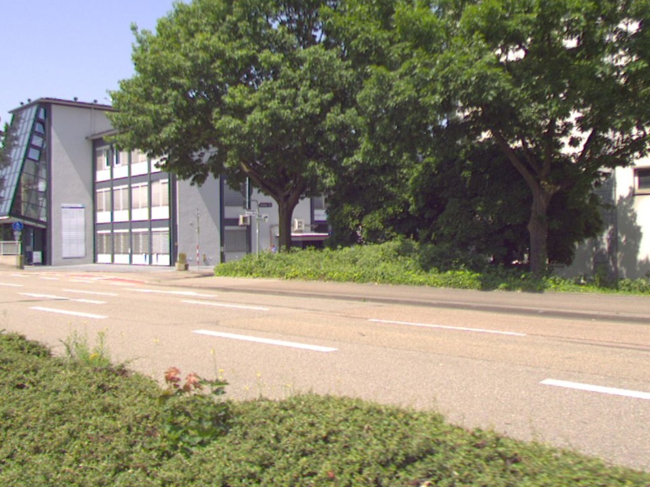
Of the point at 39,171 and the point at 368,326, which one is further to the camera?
the point at 39,171

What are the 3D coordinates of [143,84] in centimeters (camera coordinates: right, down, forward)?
(-789, -674, 2940)

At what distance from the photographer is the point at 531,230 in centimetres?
2192

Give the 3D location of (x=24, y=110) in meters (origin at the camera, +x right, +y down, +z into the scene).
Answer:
(-26.19, -11.32, 59.02)

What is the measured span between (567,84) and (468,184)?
22.0ft

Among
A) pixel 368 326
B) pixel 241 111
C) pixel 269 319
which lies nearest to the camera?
pixel 368 326

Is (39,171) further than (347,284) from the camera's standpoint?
Yes

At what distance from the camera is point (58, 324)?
40.2 ft

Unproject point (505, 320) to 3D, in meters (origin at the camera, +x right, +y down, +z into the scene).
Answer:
(3.56, 1.48, 13.43)

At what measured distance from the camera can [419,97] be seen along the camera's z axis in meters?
18.5

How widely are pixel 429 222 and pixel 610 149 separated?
31.9ft

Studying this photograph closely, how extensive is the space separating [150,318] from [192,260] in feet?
125

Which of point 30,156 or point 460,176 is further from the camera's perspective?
point 30,156

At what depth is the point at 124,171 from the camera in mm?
55195

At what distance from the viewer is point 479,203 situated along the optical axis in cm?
2300

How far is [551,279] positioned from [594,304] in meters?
3.14

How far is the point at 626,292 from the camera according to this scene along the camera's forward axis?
60.6ft

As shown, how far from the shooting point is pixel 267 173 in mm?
32773

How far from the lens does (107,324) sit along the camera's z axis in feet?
39.5

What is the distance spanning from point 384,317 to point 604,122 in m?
11.3

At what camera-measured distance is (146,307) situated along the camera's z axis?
15901 mm

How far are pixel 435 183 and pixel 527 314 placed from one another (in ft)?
35.5

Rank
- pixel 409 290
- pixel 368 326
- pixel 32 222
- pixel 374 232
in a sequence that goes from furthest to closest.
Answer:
pixel 32 222 → pixel 374 232 → pixel 409 290 → pixel 368 326
